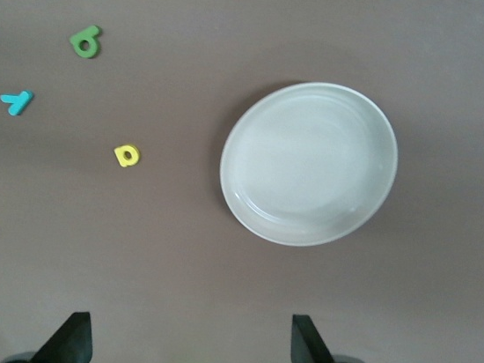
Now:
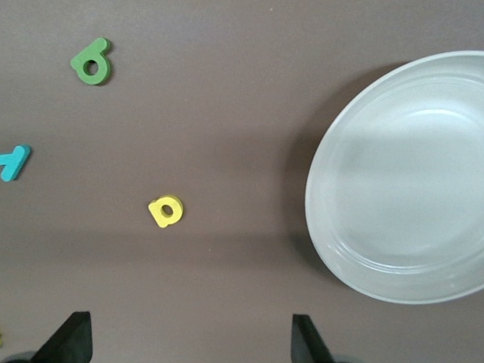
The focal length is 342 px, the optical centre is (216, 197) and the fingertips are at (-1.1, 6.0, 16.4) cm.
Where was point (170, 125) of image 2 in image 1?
[136, 95]
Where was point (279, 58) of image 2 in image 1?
[216, 63]
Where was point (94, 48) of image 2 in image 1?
[88, 32]
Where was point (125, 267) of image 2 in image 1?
[93, 191]
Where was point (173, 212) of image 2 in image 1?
[132, 157]
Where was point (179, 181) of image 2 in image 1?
[139, 135]
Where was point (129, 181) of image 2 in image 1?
[103, 130]
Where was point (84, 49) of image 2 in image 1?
[81, 31]
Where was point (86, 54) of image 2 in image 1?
[82, 35]
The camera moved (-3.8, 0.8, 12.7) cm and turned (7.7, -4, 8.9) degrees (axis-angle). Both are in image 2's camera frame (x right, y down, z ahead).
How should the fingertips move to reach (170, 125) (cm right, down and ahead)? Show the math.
In image 1: (136, 95)
Lens distortion: small
Without the rotation = (136, 95) rotated by (-7.7, 4, -8.9) degrees = (152, 155)
Parallax in y = 155 - 125 = 30 px
Pixels from centre = 155 - 197 = -42 px
Depth = (focal length * move down - pixels from centre * move ahead) / parallax = (342 * 0.8 - (-42) * 12.7) / 30 = (273.6 - (-533.4)) / 30 = 807 / 30 = 26.9 cm
Right of the camera = (x - centre x) * depth / focal length = (170 - 216) * 26.9 / 342 = -3.6 cm
Down from the camera = (y - centre y) * depth / focal length = (125 - 197) * 26.9 / 342 = -5.7 cm
Offset = (right, down, depth) - fingertips = (-3.6, -5.7, 26.9) - (-1.1, 6.0, 16.4) = (-2.5, -11.7, 10.5) cm
Would the fingertips close on that exact spot? no
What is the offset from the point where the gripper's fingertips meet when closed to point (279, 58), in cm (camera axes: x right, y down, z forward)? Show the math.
In image 1: (216, 63)
Lens distortion: small
Without the rotation = (216, 63) rotated by (-7.7, 4, -8.9) degrees = (223, 113)
Parallax in x = 223 - 279 = -56 px
Pixels from centre = 223 - 216 = 7 px
Depth = (focal length * move right - pixels from centre * move ahead) / parallax = (342 * (-3.8) - 7 * 12.7) / (-56) = (-1299.6 - 88.9) / (-56) = -1388.5 / (-56) = 24.8 cm
Right of the camera = (x - centre x) * depth / focal length = (279 - 216) * 24.8 / 342 = 4.6 cm
Down from the camera = (y - centre y) * depth / focal length = (58 - 197) * 24.8 / 342 = -10.1 cm
Offset = (right, down, depth) - fingertips = (4.6, -10.1, 24.8) - (-1.1, 6.0, 16.4) = (5.7, -16.1, 8.4) cm
Would the fingertips close on that exact spot? no
